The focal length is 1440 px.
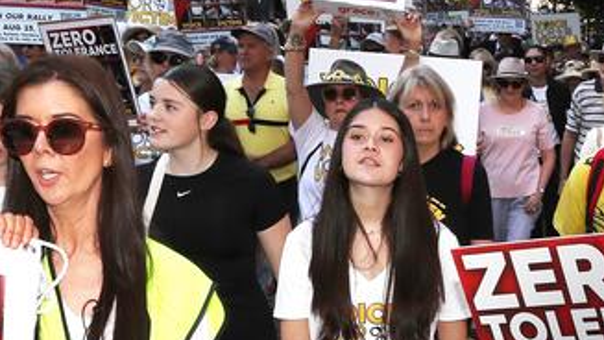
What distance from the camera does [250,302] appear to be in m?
4.89

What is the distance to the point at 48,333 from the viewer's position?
2.69 meters

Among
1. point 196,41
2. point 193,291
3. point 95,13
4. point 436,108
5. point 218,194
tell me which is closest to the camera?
point 193,291

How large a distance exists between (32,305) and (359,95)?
4958mm

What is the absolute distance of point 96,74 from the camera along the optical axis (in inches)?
116

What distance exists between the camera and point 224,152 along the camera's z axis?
5188 millimetres

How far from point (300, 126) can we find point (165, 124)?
2.97m

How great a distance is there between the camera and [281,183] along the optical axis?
29.3 ft

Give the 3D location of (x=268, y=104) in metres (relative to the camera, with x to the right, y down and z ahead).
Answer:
(-0.20, -0.40, 8.87)

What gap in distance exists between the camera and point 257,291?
16.2 ft

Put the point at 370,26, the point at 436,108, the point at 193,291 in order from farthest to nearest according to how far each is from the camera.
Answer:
the point at 370,26
the point at 436,108
the point at 193,291

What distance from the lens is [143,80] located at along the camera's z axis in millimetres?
12715

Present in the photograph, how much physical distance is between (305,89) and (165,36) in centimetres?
392

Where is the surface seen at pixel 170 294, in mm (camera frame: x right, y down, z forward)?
(-254, 242, 2790)

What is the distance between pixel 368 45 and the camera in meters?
14.9

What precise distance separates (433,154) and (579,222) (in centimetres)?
66

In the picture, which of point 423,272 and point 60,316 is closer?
point 60,316

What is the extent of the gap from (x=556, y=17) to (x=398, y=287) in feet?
64.5

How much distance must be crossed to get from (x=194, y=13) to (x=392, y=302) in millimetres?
10729

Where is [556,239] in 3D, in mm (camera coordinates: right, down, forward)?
(718, 195, 4022)

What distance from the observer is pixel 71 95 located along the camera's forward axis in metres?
2.87

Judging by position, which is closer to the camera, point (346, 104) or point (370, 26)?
point (346, 104)

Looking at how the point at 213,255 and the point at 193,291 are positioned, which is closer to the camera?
the point at 193,291
